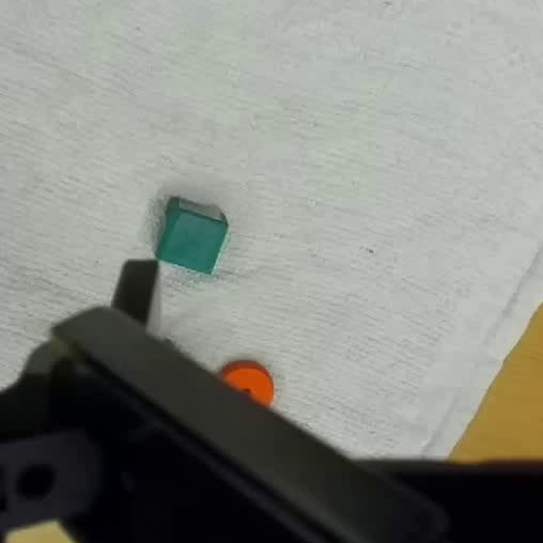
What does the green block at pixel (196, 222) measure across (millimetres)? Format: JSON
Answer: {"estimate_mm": 35}
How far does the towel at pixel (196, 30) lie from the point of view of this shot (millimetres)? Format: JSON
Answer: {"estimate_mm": 440}
